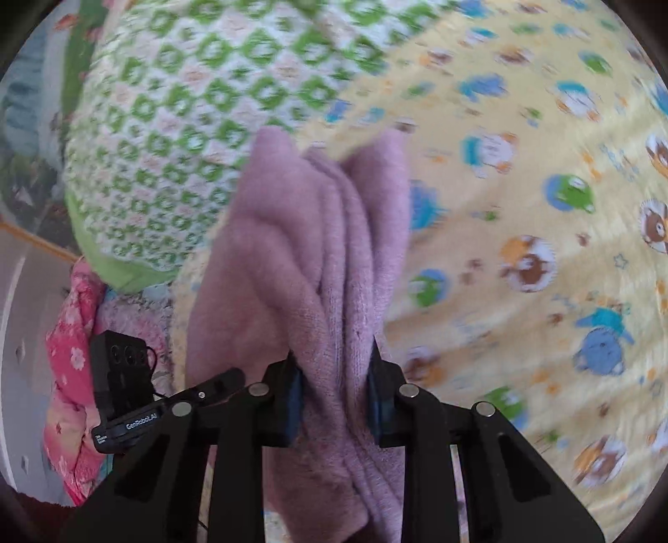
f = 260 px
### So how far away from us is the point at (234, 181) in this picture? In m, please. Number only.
0.368

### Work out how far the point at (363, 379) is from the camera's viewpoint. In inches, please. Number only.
3.6

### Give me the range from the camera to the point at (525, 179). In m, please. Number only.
0.100

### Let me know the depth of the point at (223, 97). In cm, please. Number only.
24.1

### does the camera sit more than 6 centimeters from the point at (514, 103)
yes

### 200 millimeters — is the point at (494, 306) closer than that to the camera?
yes

